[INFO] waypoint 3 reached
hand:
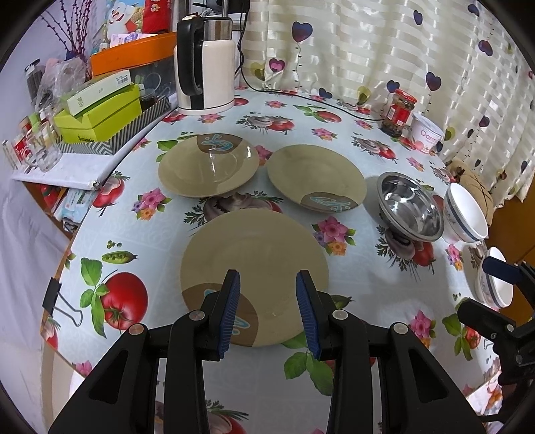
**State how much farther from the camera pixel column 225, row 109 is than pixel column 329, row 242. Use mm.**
182

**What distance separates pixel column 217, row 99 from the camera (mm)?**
386

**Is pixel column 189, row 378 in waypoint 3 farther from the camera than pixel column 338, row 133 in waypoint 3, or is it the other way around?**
pixel column 338, row 133 in waypoint 3

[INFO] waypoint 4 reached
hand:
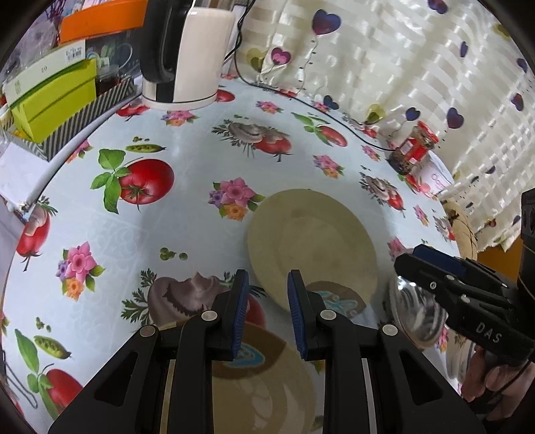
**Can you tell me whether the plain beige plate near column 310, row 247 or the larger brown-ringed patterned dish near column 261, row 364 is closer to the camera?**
larger brown-ringed patterned dish

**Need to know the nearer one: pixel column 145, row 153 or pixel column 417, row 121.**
pixel column 145, row 153

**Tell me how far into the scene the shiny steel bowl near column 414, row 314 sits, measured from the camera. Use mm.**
207

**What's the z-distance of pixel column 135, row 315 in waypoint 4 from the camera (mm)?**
129

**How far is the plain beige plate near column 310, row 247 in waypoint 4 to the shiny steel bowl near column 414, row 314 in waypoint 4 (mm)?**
188

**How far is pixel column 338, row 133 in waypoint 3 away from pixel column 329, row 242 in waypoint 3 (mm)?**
287

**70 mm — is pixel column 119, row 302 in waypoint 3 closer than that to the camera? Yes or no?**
no

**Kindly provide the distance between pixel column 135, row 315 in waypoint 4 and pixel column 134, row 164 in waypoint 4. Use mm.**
168

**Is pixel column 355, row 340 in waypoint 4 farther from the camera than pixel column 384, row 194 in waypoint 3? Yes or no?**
no

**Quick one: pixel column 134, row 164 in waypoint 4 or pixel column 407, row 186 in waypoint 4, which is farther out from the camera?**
pixel column 407, row 186 in waypoint 4

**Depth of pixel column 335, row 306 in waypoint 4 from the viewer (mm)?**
168

